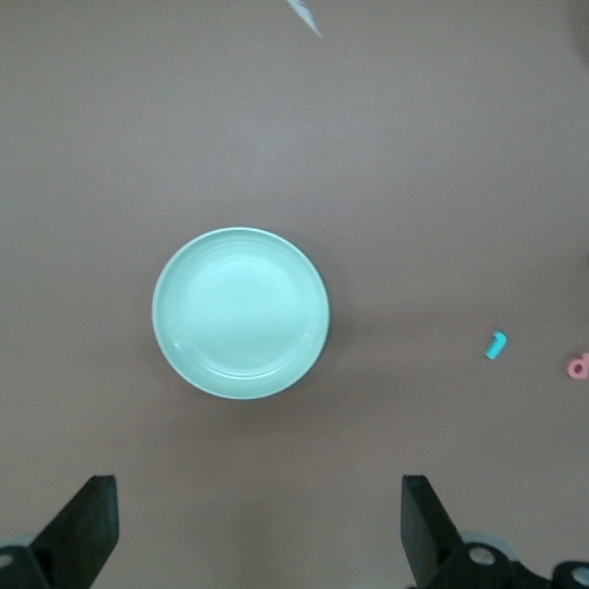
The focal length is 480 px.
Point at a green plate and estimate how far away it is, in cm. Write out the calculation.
Location: (241, 301)
Endpoints: (153, 313), (328, 313)
Size in pixels = 328 − 153 = 175 px
Actual size ≈ 19.7 cm
Distance from the camera = focal length × actual size ÷ size in pixels = 480 × 19.7 ÷ 175 = 54.0 cm
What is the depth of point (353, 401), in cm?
58.6
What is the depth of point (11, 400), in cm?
58.2
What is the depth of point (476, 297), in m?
0.566
